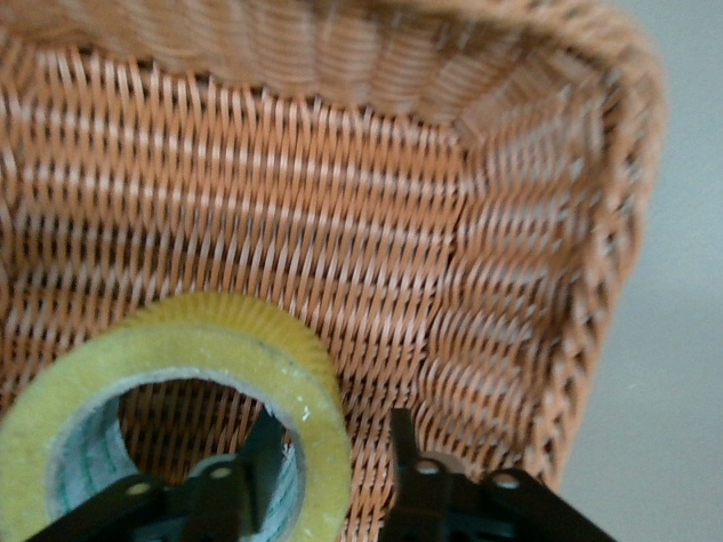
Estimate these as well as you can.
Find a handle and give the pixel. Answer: Can't see any handle
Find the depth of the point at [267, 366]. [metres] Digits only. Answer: 0.133
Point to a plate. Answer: Plate not found
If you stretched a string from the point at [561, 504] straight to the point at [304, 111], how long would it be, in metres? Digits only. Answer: 0.149
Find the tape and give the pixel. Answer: [200, 326]
